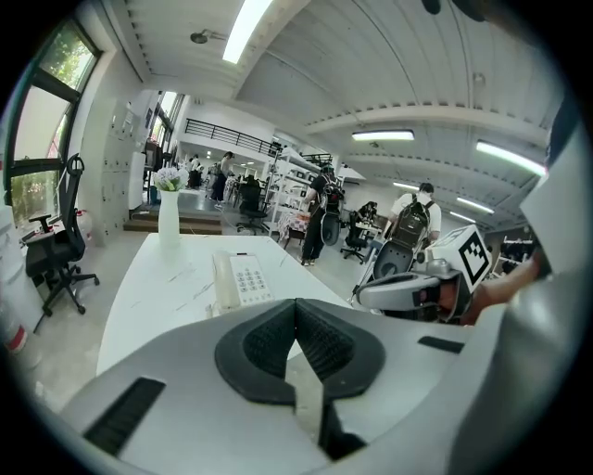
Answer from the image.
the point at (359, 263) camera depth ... 303.0 centimeters.
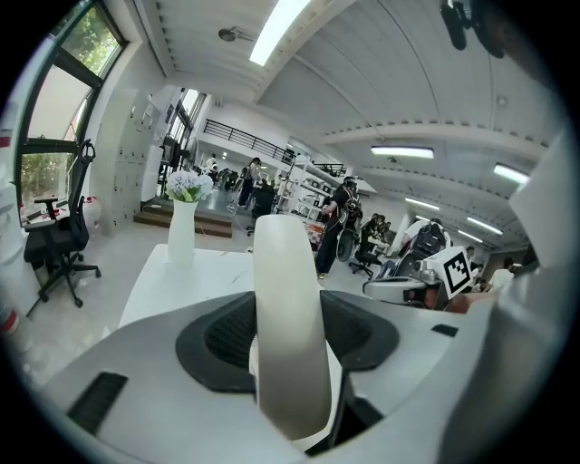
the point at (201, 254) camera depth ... 53.0 centimeters.
